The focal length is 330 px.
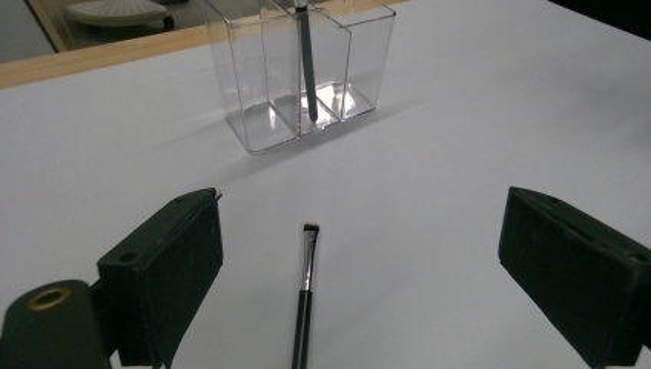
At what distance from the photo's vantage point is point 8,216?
213mm

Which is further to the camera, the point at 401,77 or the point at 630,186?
the point at 401,77

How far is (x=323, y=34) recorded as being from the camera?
0.724 ft

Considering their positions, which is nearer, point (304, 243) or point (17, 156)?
point (304, 243)

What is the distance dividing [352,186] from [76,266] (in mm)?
179

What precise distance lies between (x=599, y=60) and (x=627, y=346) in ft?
1.545

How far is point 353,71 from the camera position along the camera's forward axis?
10.22 inches

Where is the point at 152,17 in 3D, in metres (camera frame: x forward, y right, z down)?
(1.605, -0.841, -0.810)

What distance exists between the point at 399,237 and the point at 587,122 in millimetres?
242

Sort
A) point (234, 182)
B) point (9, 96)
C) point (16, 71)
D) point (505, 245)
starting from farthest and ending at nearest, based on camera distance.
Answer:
point (16, 71), point (9, 96), point (234, 182), point (505, 245)

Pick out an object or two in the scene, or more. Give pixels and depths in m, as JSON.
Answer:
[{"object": "slim makeup brush", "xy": [304, 294], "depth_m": 0.186}]

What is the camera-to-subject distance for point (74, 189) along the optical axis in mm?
229

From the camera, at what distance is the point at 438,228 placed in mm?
225

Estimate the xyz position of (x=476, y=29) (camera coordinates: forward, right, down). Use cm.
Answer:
(44.0, 20.0, -20.6)

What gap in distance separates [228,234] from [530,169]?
238mm

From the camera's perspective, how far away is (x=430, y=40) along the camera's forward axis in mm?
410

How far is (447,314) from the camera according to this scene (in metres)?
0.186

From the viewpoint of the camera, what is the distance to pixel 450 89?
34.0 centimetres
